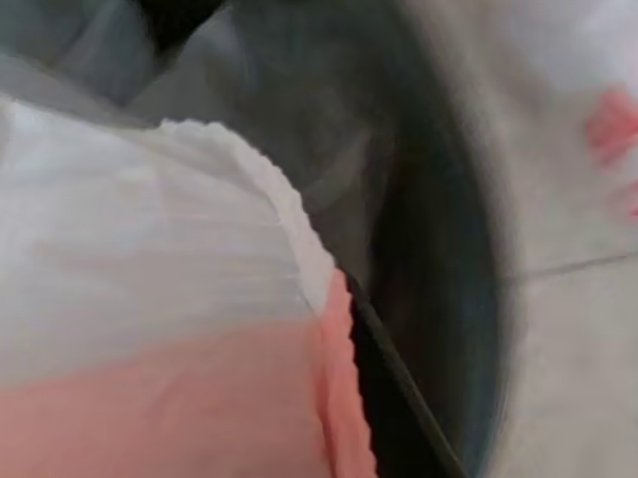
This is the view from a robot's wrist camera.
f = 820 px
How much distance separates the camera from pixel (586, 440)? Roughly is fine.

46 cm

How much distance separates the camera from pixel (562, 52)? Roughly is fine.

28 cm

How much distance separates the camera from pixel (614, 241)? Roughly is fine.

41 cm

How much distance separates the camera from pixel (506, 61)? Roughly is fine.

39 cm

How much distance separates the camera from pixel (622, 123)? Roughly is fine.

27 cm

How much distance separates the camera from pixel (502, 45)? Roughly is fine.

38 cm

